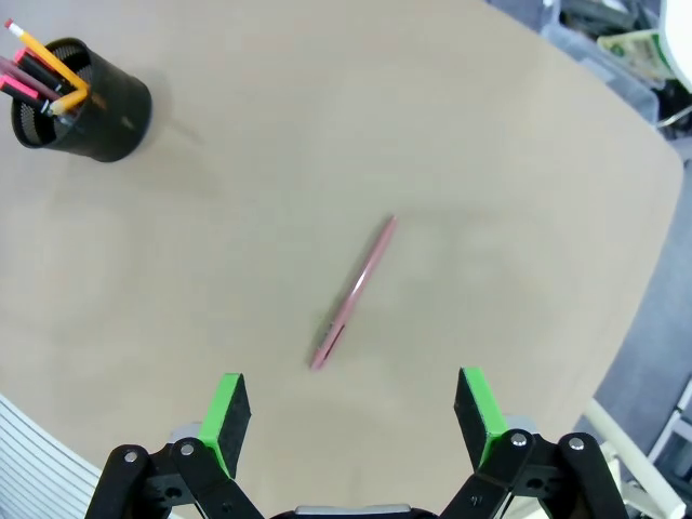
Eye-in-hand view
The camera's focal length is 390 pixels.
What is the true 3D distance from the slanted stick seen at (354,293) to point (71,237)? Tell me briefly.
Straight line: 267 millimeters.
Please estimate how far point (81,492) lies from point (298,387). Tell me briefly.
~333 millimeters
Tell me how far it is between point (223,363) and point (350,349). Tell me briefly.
The distance is about 111 millimeters.
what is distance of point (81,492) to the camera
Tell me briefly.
Approximately 347 millimeters.
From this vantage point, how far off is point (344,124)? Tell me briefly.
It's 299 millimeters away.
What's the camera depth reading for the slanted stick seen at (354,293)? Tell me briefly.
Roughly 312 millimeters from the viewpoint.
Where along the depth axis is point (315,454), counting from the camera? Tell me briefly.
335 millimeters, roughly.
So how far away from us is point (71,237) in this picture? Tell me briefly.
Maybe 304 millimeters.
